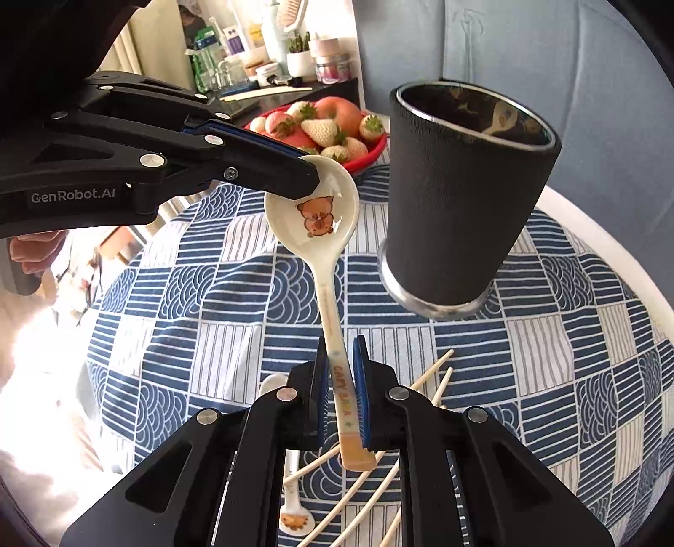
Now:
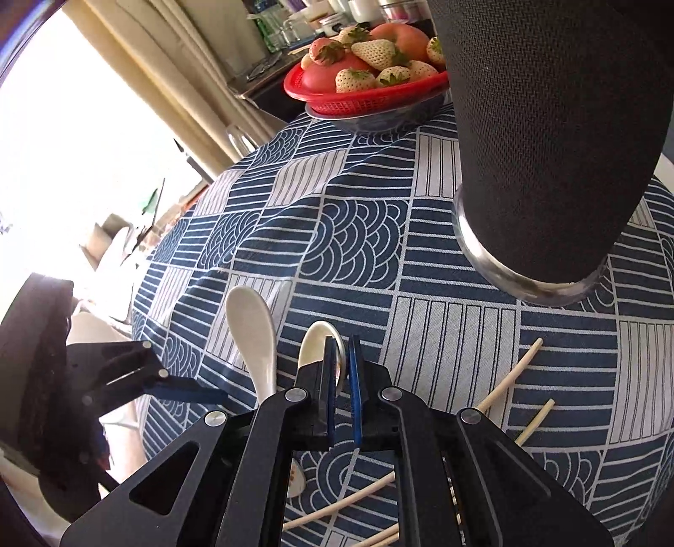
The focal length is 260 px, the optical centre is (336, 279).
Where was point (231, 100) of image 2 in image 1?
hidden
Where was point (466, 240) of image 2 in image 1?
[389, 284]
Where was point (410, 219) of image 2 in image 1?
[347, 272]
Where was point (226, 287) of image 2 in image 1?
[198, 334]
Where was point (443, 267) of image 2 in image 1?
[376, 304]
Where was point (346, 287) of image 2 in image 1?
[307, 326]
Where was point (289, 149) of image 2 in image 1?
[231, 205]
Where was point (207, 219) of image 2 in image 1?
[159, 271]
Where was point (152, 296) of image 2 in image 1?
[109, 346]
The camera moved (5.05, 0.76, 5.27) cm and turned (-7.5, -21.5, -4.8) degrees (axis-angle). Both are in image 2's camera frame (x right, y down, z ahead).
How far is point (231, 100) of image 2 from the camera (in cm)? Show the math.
In image 1: hidden, so can't triangulate
Depth: about 66.0 cm
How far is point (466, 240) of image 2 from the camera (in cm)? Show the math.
In image 1: (389, 284)
Lens distortion: too large to triangulate
Depth: about 14.0 cm
